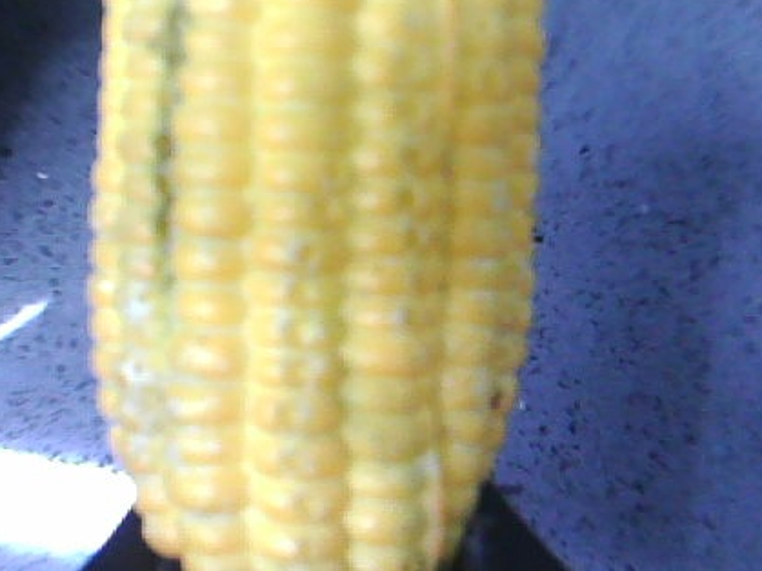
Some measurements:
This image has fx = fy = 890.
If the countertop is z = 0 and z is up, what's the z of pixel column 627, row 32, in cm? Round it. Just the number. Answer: 0
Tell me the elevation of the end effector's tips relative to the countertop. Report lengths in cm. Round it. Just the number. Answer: 12
